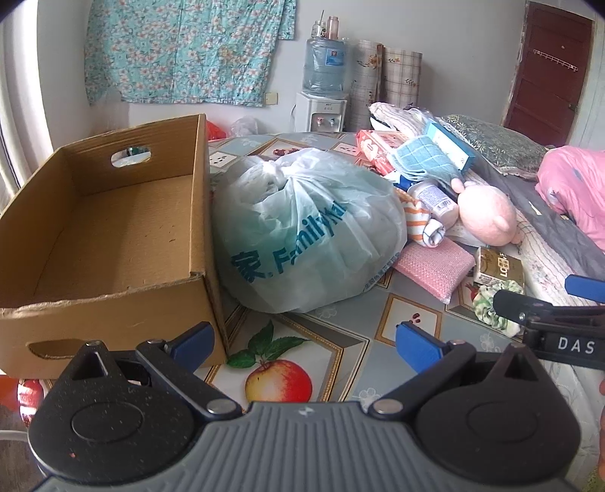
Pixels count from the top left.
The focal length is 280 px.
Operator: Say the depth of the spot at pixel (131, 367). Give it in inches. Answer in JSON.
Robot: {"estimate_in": 3.2}
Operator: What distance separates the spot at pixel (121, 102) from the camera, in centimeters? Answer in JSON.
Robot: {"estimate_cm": 130.7}
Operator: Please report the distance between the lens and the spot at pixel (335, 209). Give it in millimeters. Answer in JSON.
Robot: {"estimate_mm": 271}
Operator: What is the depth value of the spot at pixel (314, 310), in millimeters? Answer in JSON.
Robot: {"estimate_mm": 285}
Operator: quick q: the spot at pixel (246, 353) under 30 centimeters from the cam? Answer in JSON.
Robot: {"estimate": true}
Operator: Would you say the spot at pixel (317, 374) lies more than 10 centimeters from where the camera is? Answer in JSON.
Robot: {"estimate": true}
